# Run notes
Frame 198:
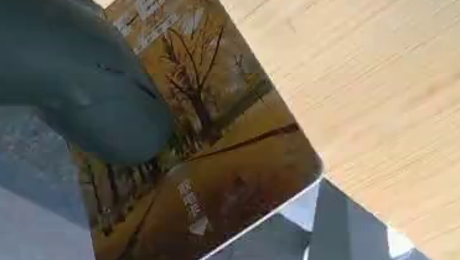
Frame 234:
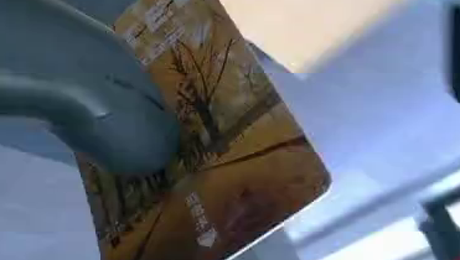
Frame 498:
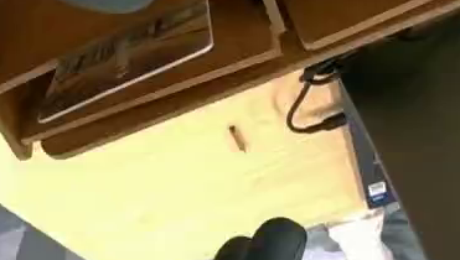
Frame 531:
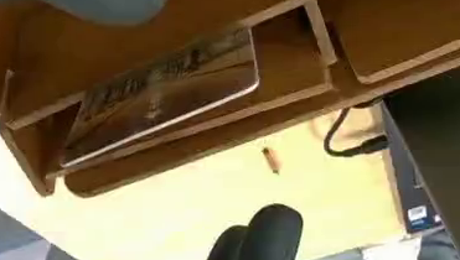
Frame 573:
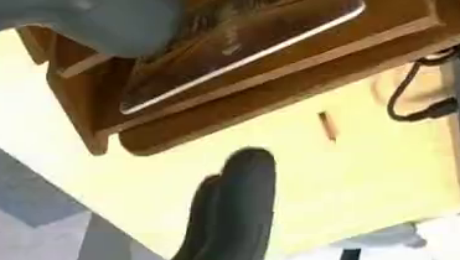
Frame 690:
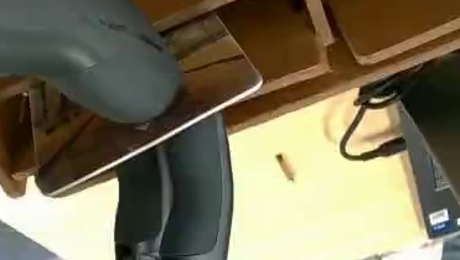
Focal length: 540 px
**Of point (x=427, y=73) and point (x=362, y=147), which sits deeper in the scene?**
Point (x=362, y=147).

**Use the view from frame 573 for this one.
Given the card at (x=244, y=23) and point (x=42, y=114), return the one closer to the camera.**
The card at (x=244, y=23).

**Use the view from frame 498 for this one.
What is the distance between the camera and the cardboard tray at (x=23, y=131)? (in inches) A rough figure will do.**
Approx. 8 in.

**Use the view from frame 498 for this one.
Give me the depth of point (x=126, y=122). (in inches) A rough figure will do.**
Approx. 8 in.

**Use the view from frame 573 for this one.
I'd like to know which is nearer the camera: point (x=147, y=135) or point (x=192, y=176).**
Point (x=147, y=135).

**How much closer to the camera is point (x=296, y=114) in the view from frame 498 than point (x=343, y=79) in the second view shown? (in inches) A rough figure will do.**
68 in.

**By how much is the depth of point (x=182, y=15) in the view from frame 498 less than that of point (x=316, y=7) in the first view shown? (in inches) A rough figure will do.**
2 in.

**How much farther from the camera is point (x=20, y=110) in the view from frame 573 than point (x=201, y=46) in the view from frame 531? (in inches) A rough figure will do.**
7 in.

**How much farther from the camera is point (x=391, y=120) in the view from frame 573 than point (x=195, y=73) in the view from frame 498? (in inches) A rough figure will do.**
9 in.

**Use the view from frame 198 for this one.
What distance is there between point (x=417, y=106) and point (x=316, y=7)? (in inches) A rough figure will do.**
Approx. 3 in.

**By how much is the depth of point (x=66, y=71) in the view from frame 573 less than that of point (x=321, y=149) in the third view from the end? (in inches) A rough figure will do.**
11 in.

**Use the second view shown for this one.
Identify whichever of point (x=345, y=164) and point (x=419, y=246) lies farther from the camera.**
Point (x=419, y=246).

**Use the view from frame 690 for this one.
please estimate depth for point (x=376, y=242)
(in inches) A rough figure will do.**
Approx. 22 in.

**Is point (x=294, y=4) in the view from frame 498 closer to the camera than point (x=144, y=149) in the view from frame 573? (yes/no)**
No.

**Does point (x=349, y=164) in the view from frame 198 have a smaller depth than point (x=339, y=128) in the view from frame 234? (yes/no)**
Yes.

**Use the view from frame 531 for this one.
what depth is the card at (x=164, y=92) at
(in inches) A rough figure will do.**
Approx. 6 in.

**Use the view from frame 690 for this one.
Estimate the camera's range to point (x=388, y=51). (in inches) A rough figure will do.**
Approx. 6 in.

